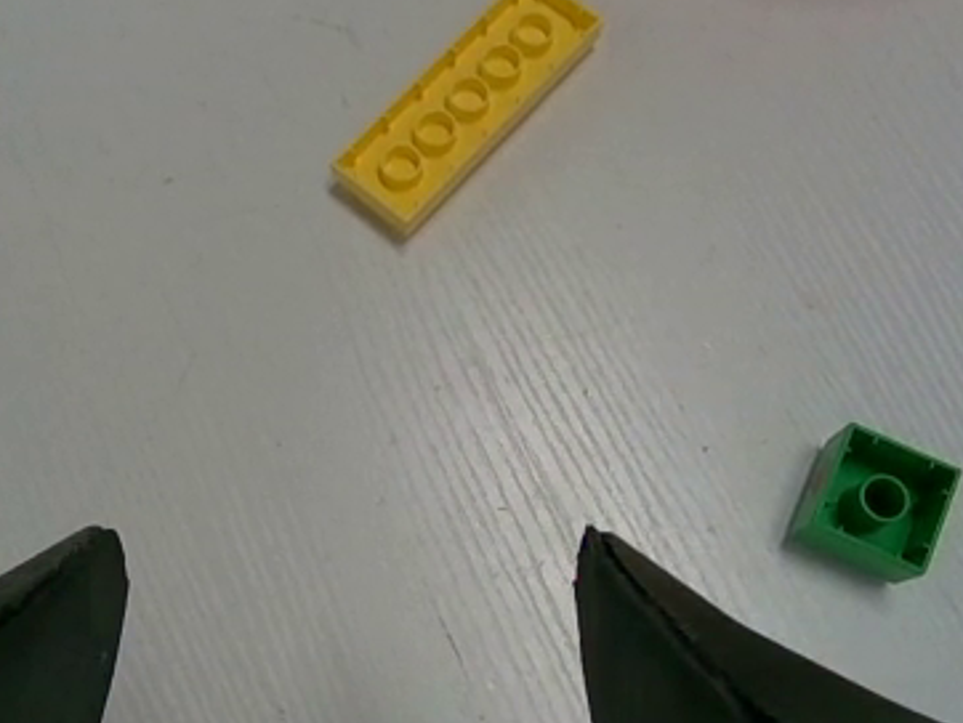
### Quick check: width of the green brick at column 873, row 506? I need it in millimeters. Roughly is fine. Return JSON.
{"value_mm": 36}

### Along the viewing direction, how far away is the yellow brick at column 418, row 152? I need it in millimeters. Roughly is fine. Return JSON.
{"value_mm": 322}

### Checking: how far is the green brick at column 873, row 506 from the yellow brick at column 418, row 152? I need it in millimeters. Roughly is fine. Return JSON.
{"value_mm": 168}

